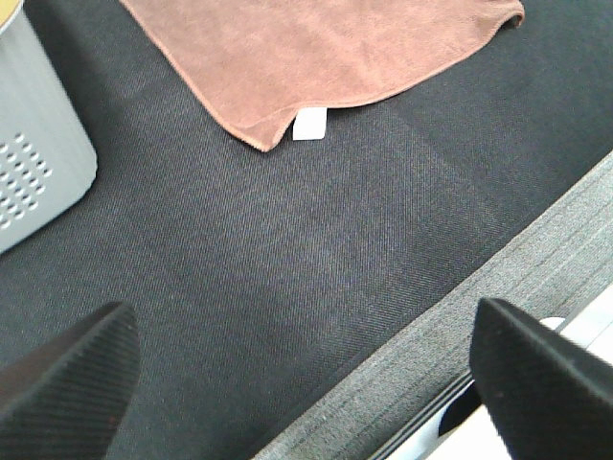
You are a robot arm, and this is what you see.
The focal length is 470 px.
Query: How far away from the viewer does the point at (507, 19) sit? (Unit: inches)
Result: 18.9 in.
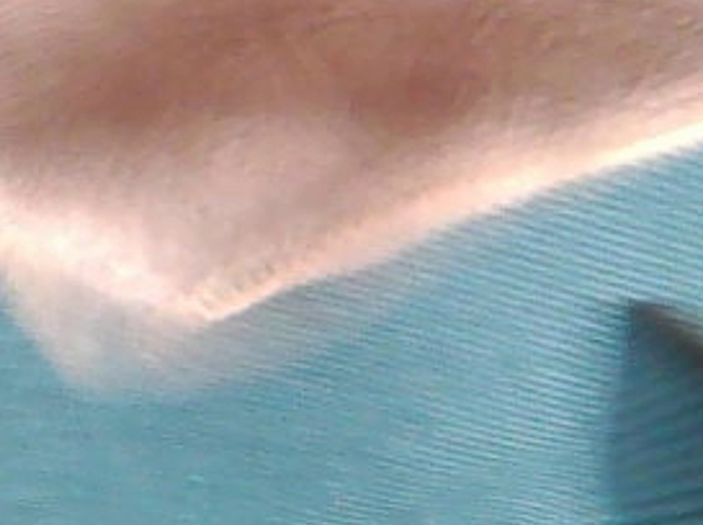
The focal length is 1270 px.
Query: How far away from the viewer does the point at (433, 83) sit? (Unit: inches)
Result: 6.3 in.
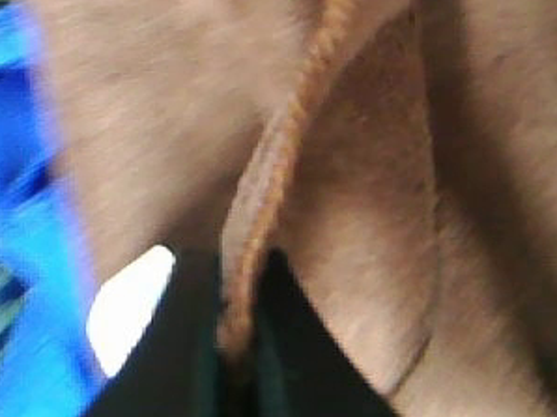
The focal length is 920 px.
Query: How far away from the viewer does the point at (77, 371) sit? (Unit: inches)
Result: 8.6 in.
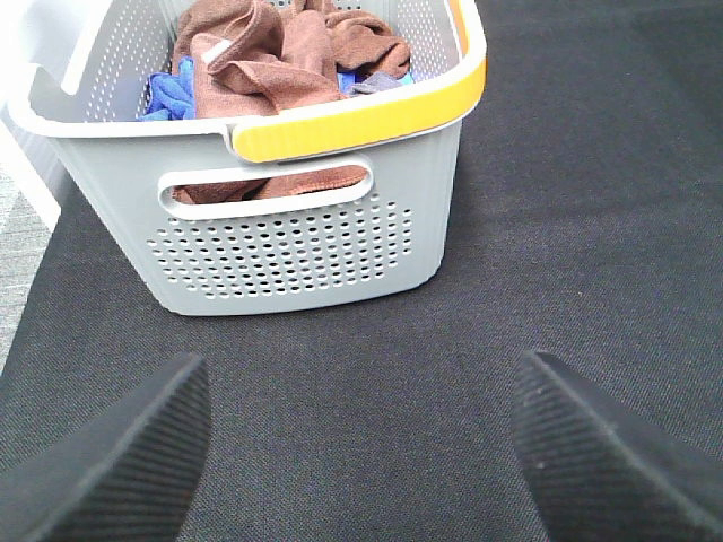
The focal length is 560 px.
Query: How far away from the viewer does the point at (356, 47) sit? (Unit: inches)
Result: 21.1 in.
